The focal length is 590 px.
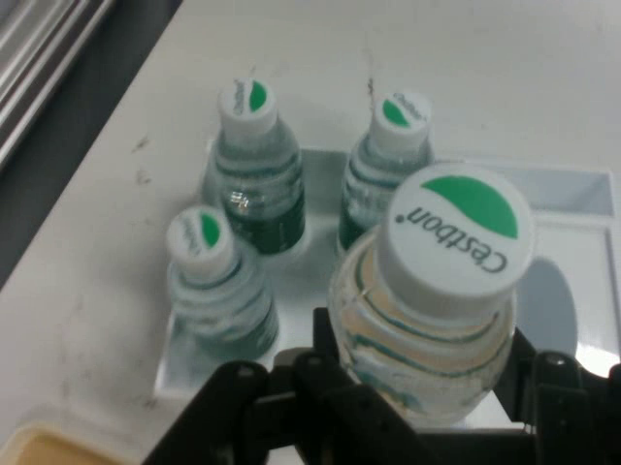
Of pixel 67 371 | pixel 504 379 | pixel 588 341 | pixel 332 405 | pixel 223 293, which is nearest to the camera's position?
pixel 332 405

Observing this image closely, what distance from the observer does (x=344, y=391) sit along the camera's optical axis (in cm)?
11.1

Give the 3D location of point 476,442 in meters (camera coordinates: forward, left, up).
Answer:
(0.108, -0.030, -0.039)

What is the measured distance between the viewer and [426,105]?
0.318 metres

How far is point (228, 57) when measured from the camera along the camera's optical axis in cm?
57.4

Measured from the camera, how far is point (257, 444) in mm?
125

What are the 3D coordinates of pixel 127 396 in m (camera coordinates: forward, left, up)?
(0.436, 0.135, -0.122)

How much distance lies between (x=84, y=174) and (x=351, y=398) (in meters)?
0.466

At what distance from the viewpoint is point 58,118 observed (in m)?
0.578

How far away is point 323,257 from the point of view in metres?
0.477

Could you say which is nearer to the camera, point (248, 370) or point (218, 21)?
point (248, 370)

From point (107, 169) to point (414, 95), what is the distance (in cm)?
30.9

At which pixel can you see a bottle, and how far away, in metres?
(437,309), 0.122 metres

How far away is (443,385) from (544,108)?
0.458 metres

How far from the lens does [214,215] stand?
28.7cm

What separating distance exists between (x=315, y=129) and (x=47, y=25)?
0.302 m

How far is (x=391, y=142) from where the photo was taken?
1.044ft

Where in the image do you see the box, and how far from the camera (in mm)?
[582, 195], 441 mm

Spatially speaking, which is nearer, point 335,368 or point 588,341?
point 335,368
